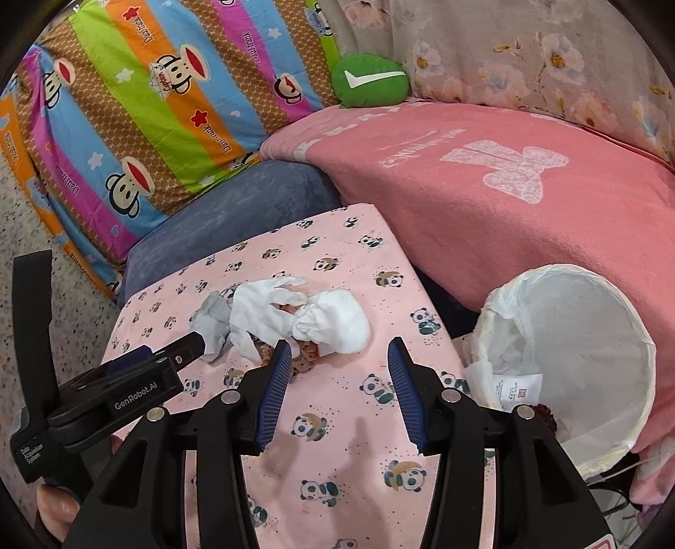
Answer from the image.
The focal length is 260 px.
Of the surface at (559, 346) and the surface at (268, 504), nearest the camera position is the surface at (268, 504).
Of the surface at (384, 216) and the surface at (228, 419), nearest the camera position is the surface at (228, 419).
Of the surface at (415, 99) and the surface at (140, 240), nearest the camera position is the surface at (140, 240).
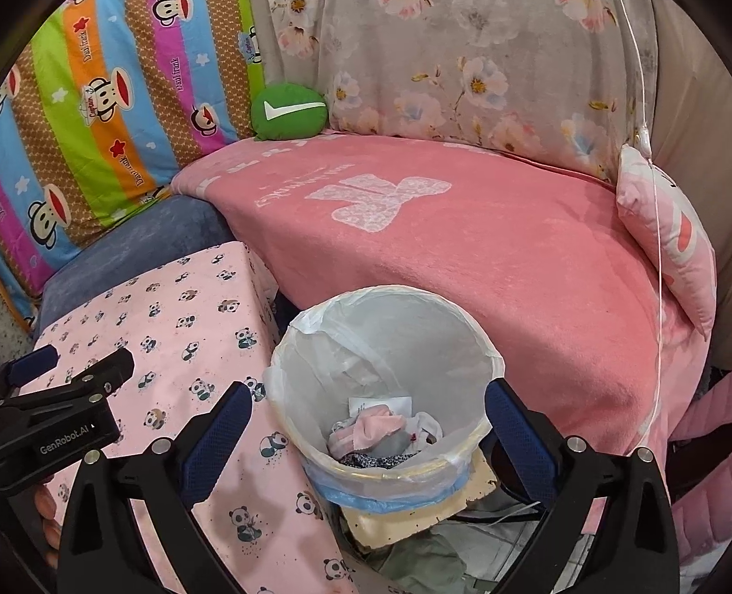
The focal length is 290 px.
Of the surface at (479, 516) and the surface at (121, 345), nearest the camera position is the surface at (121, 345).
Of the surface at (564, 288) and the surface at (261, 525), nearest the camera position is the surface at (261, 525).
